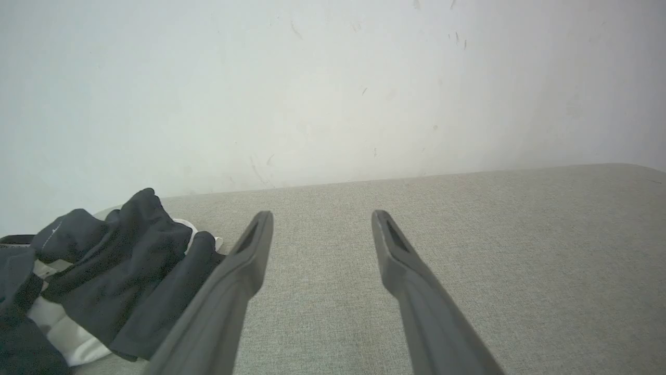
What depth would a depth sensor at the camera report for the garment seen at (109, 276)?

21.8cm

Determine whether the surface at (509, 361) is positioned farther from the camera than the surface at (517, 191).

no

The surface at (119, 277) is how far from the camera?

21.8cm

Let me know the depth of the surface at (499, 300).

22.4cm

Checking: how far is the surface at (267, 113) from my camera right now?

49.3cm

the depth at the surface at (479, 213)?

33.3cm

